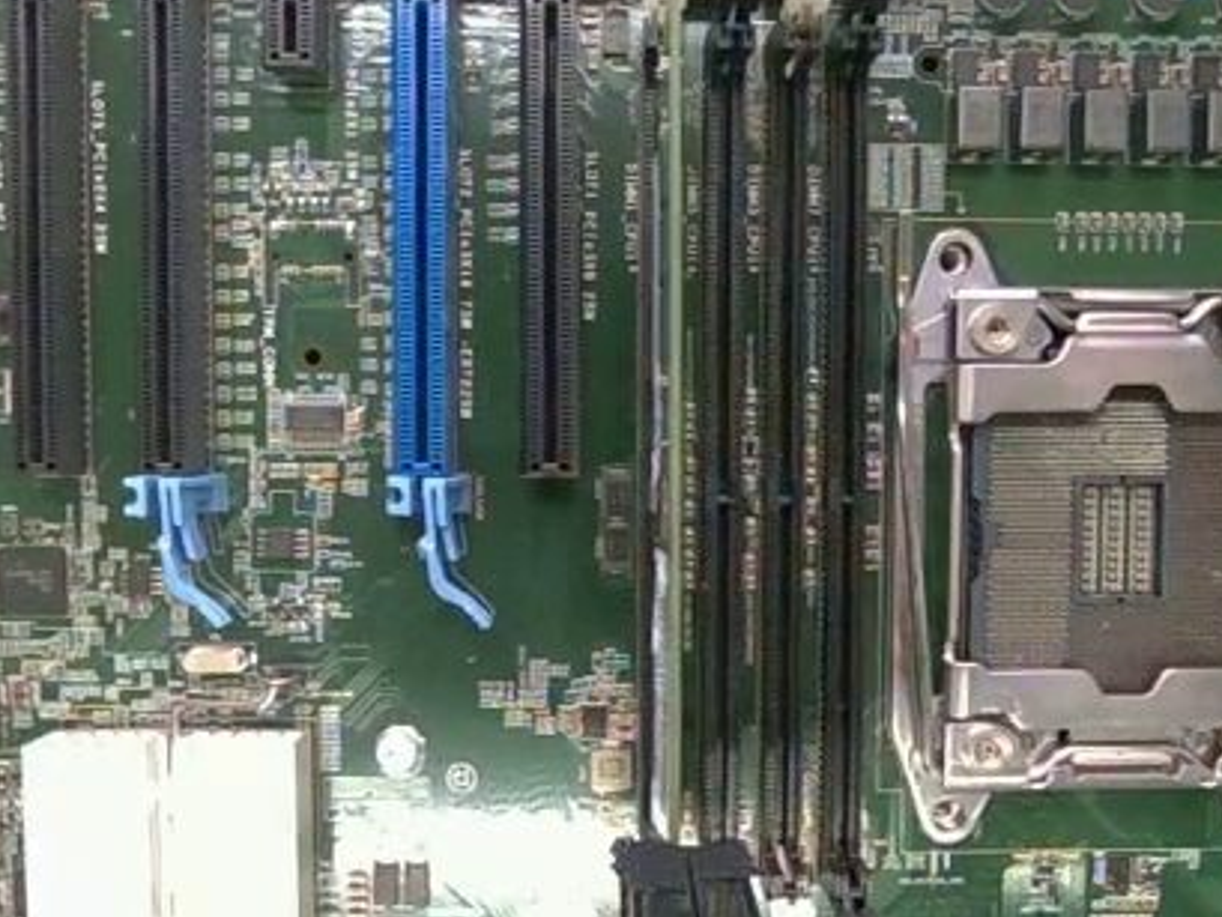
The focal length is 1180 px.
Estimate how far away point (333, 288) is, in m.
0.195
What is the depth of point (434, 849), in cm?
19.9
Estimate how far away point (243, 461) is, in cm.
19.6
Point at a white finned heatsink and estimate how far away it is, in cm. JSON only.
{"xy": [165, 843], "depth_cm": 19.0}
